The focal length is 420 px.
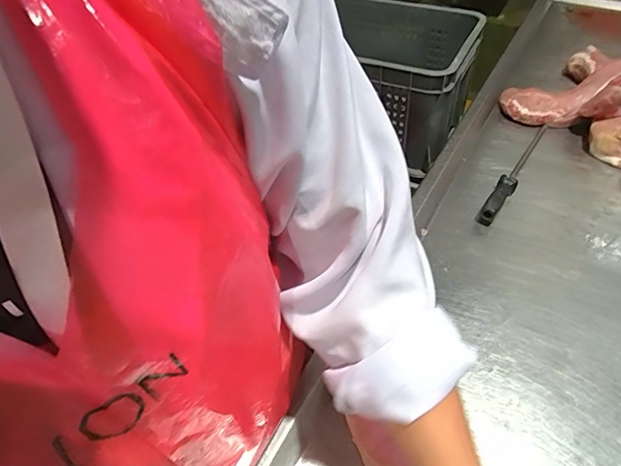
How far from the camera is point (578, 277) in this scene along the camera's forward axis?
2.151 ft

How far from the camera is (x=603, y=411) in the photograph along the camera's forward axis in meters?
0.50

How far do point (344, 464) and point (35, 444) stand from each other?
361mm

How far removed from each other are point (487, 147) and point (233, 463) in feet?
2.76

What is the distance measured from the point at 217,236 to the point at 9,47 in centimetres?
11.7

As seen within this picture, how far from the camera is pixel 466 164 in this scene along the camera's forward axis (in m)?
0.88

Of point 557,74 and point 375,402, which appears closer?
point 375,402

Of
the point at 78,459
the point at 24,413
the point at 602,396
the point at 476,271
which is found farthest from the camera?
the point at 476,271

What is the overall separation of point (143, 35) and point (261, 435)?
0.32 m

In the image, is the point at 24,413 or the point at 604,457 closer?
the point at 24,413

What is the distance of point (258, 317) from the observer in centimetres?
28.8

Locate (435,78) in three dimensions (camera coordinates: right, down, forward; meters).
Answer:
(0.246, -0.298, 0.818)

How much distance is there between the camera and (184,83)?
0.21 meters

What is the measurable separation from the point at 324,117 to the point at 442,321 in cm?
19.2

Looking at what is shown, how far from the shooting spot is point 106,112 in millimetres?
188

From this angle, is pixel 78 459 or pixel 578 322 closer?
pixel 78 459

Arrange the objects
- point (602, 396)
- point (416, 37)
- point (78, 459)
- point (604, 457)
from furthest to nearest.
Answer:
point (416, 37) → point (602, 396) → point (604, 457) → point (78, 459)

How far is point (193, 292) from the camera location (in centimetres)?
23.7

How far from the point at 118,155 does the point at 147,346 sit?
98mm

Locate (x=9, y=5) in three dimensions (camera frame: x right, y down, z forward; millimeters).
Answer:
(-106, -80, 164)

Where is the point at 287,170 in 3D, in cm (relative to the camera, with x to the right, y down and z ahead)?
(-1.4, -4.0, 27.8)

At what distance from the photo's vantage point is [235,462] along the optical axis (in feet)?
1.15

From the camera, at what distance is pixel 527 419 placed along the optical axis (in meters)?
0.51
